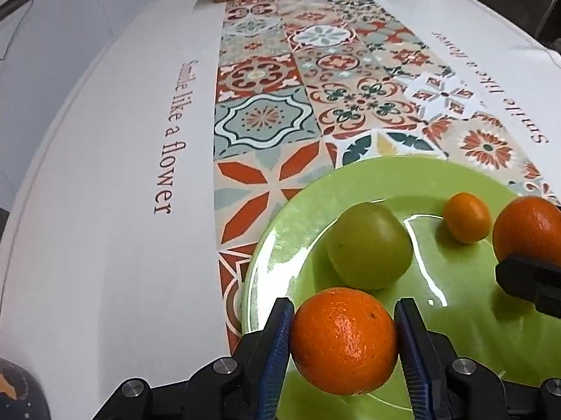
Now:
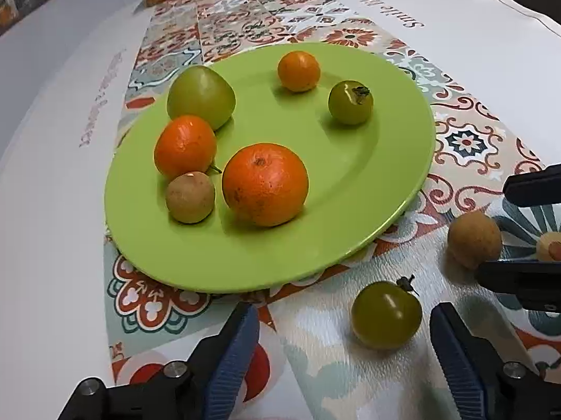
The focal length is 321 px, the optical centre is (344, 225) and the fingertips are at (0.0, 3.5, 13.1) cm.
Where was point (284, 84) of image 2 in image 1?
[454, 233]
